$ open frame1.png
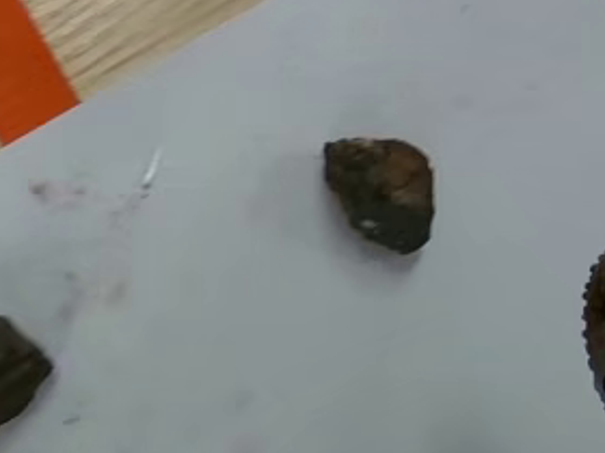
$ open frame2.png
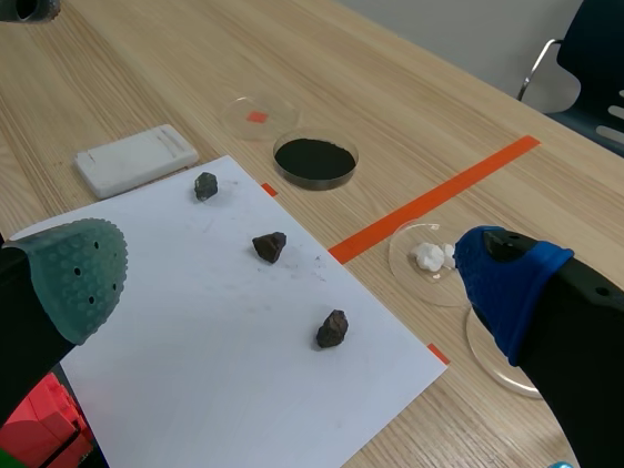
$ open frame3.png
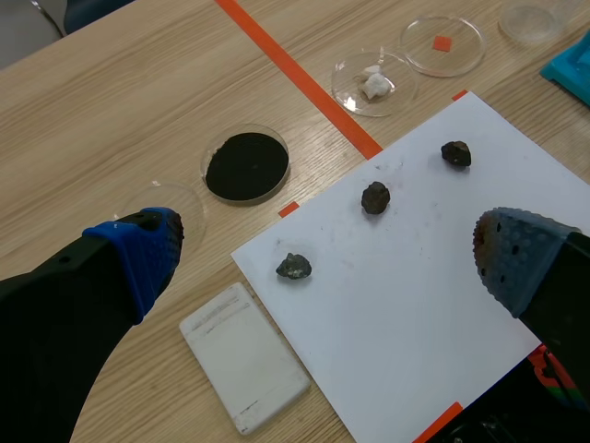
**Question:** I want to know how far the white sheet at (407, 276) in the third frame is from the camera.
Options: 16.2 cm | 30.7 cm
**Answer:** 30.7 cm

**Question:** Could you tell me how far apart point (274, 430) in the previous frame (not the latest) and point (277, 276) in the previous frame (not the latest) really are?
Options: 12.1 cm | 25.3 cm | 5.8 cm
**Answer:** 12.1 cm

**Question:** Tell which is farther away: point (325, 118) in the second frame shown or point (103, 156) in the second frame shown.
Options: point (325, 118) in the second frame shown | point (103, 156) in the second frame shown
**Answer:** point (325, 118) in the second frame shown

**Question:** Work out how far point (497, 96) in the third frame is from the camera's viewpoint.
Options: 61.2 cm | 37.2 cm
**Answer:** 37.2 cm

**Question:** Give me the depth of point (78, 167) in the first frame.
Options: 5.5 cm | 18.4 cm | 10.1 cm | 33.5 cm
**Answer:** 18.4 cm

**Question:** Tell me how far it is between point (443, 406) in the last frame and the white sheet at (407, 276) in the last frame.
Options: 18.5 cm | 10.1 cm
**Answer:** 10.1 cm

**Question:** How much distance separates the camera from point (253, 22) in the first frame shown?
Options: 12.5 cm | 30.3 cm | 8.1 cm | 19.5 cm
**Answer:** 19.5 cm

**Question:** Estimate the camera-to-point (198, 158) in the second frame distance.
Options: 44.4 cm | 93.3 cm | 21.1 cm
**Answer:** 44.4 cm

